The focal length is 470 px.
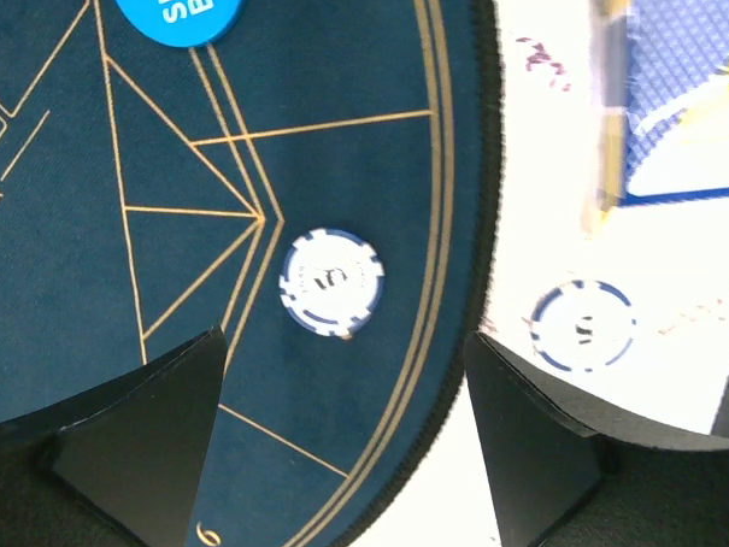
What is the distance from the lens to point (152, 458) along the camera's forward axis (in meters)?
0.098

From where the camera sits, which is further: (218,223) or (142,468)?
(218,223)

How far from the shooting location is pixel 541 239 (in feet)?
0.596

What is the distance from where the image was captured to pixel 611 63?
15.3 centimetres

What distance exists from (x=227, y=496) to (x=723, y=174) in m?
0.254

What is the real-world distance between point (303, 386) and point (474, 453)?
0.085 m

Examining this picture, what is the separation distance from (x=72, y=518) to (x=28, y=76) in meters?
0.184

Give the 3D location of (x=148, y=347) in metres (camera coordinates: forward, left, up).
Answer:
(0.218, 0.100, -0.034)

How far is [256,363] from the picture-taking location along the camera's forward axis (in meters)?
0.212

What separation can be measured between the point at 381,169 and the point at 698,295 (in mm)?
132

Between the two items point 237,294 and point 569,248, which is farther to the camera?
point 237,294

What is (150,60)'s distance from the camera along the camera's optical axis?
0.581 feet

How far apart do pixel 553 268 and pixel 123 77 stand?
0.596 feet

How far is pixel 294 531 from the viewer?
0.792 feet

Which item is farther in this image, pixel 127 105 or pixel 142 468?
pixel 127 105

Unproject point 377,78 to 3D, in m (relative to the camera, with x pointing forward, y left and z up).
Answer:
(0.168, -0.005, 0.069)

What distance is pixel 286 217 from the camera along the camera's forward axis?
0.189 meters

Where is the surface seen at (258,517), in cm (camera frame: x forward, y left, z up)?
(24.1, 5.5, -12.7)

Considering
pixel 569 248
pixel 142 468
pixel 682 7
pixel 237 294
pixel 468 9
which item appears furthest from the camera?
pixel 237 294

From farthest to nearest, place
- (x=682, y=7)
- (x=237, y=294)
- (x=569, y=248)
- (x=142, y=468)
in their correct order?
(x=237, y=294), (x=569, y=248), (x=682, y=7), (x=142, y=468)

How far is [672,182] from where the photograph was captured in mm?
151

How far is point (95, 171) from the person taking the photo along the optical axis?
0.194 metres

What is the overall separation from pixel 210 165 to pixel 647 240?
0.170 m
